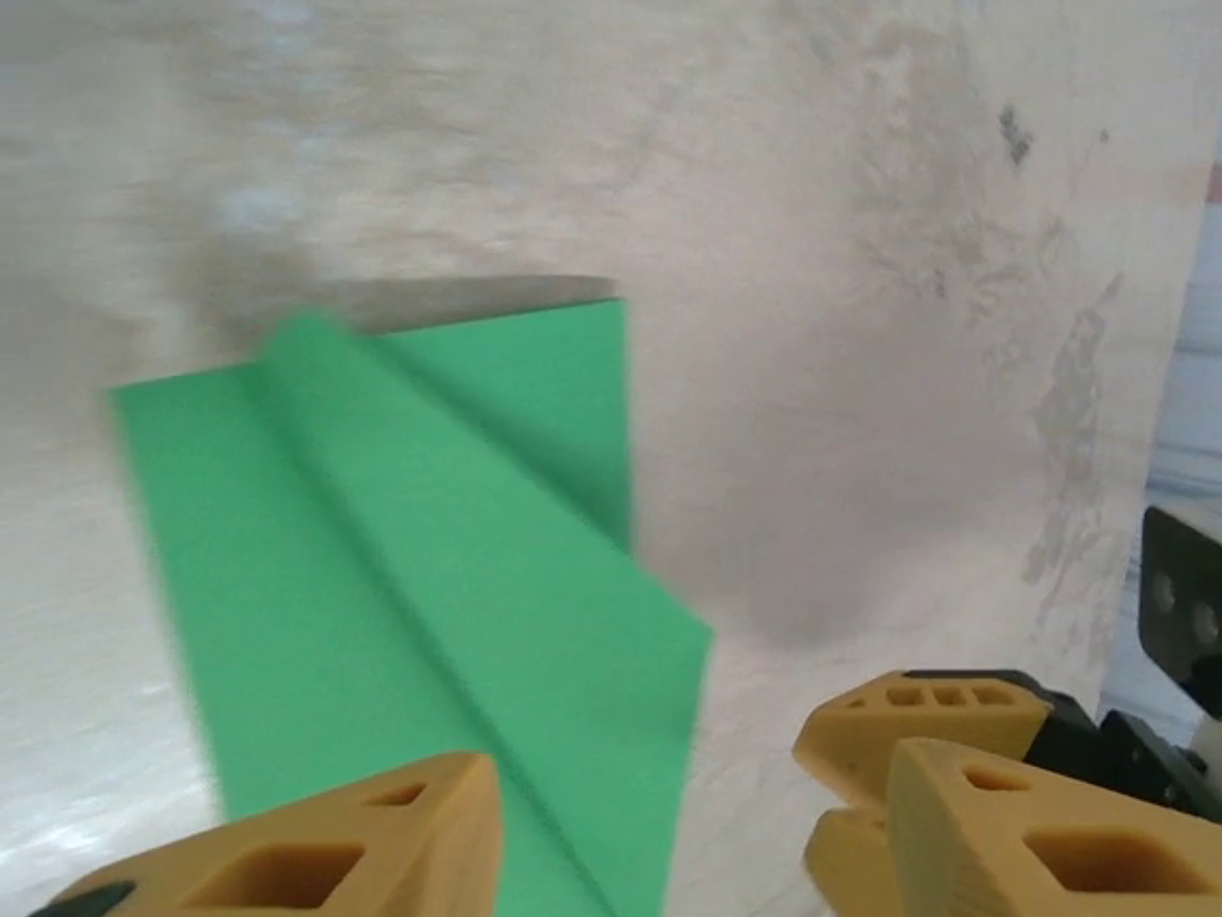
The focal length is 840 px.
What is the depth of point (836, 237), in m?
0.246
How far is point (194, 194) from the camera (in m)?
0.123
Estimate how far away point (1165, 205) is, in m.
0.483
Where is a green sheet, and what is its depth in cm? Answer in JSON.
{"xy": [389, 595], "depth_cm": 16.2}
